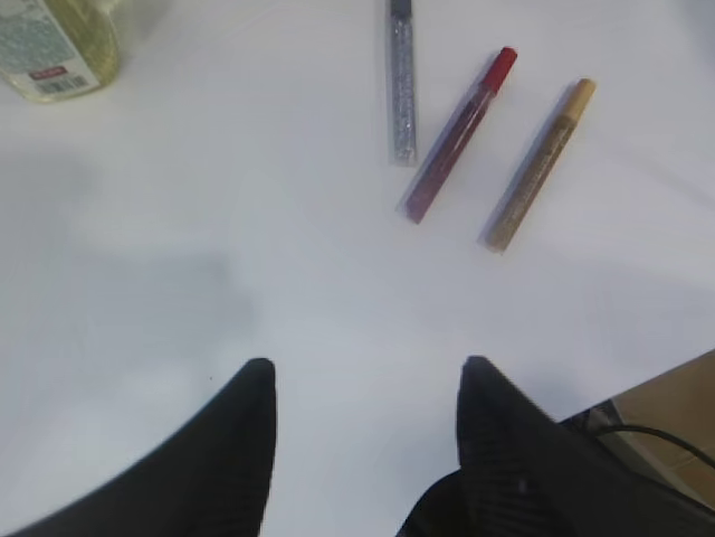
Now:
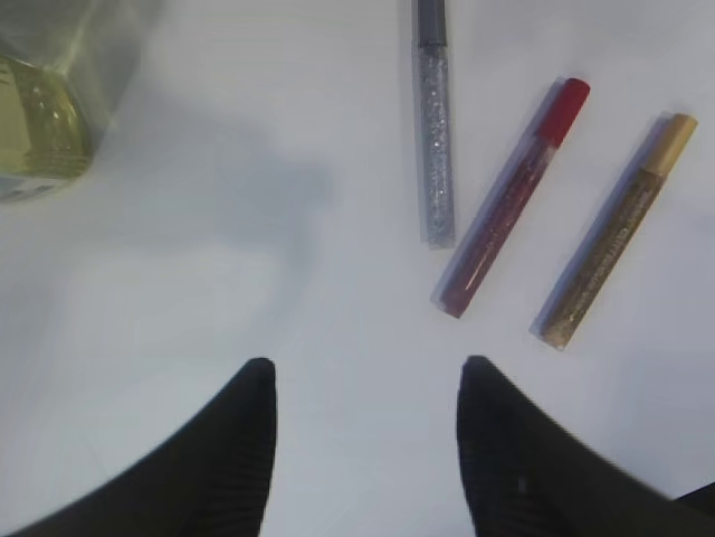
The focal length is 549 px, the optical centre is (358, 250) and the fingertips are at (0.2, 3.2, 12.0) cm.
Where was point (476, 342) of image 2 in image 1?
[432, 246]
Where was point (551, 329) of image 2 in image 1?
[494, 234]
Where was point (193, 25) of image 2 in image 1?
out of view
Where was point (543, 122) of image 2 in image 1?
[485, 77]
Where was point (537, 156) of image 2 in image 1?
[481, 99]
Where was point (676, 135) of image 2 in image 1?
[582, 92]
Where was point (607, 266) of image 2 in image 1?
[537, 183]
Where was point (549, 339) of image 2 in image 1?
[492, 247]
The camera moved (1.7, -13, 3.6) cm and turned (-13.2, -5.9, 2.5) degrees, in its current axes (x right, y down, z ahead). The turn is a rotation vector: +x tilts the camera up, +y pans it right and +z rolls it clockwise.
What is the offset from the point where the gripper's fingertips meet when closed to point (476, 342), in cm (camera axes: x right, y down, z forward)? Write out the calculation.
Same point in image 1: (432, 246)
Lens distortion: small
Corrected for the turn = (432, 246) rotated by (13.2, 5.9, -2.5) degrees = (491, 111)
Disparity in y = 111 - 342 = -231 px
Pixels from centre = 111 - 250 = -139 px
Depth = (focal length * move down - pixels from centre * move ahead) / disparity = (549 * (-13) - (-139) * 3.6) / (-231) = (-7137 - (-500.4)) / (-231) = -6636.6 / (-231) = 28.7 cm
Right of the camera = (x - centre x) * depth / focal length = (476 - 358) * 28.7 / 549 = 6.2 cm
Down from the camera = (y - centre y) * depth / focal length = (342 - 250) * 28.7 / 549 = 4.8 cm
Offset = (right, down, depth) - fingertips = (6.2, 4.8, 28.7) - (0.2, 3.2, 12.0) = (6.0, 1.6, 16.7) cm
Between the fingers? no
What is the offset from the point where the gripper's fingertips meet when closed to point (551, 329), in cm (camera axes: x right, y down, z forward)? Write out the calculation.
Same point in image 1: (494, 234)
Lens distortion: small
Corrected for the turn = (494, 234) rotated by (13.2, 5.9, -2.5) degrees = (558, 94)
Disparity in y = 94 - 329 = -235 px
Pixels from centre = 94 - 250 = -156 px
Depth = (focal length * move down - pixels from centre * move ahead) / disparity = (549 * (-13) - (-156) * 3.6) / (-235) = (-7137 - (-561.6)) / (-235) = -6575.4 / (-235) = 28.0 cm
Right of the camera = (x - centre x) * depth / focal length = (551 - 358) * 28.0 / 549 = 9.8 cm
Down from the camera = (y - centre y) * depth / focal length = (329 - 250) * 28.0 / 549 = 4.0 cm
Offset = (right, down, depth) - fingertips = (9.8, 4.0, 28.0) - (0.2, 3.2, 12.0) = (9.6, 0.8, 16.0) cm
Between the fingers? no
